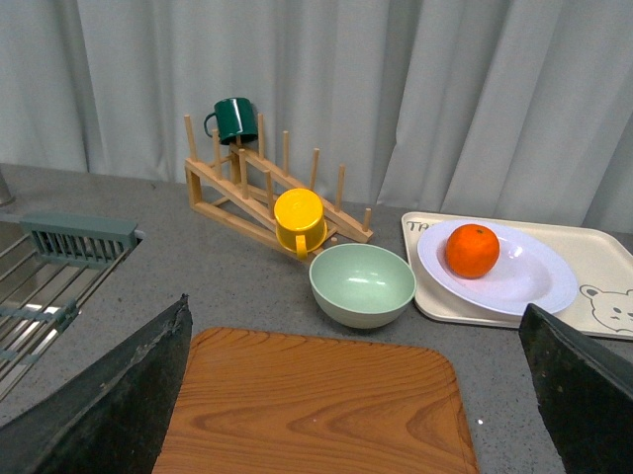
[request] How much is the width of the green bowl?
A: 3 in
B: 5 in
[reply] B
